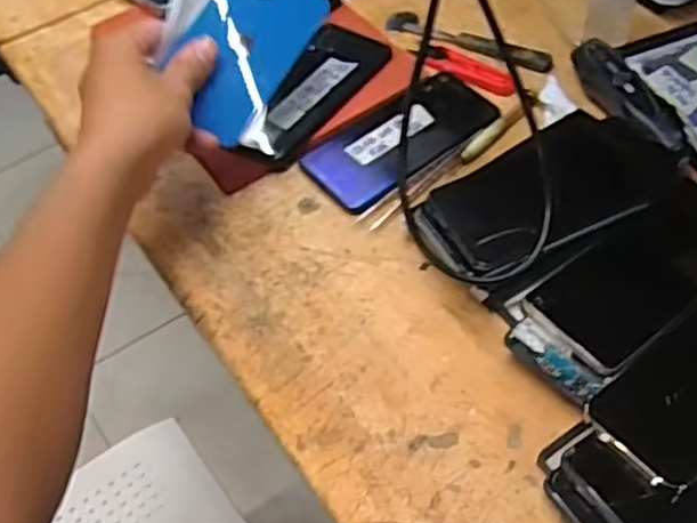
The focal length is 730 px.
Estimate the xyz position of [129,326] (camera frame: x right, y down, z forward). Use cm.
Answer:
(-38.2, 12.3, 133.7)

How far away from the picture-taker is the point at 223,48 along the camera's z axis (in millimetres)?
554

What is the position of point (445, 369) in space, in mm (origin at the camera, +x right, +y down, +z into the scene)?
(63, 70, 457)

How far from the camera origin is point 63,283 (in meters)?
0.410

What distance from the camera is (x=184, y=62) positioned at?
20.54 inches

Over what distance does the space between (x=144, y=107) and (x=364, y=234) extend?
16.2 cm

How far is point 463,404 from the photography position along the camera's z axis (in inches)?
17.23

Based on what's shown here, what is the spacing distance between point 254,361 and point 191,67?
199 mm

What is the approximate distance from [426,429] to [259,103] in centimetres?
27.3

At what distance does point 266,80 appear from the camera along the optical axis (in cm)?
56.5

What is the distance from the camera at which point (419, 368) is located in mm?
460

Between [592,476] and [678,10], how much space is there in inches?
17.30

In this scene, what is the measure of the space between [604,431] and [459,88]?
32.2 centimetres

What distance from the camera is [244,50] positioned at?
56.0 centimetres

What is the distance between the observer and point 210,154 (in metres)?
0.549

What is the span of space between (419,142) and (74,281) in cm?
27.3

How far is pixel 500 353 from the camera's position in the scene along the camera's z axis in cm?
45.8

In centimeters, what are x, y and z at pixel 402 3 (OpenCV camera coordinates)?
(5.2, -22.2, 69.5)
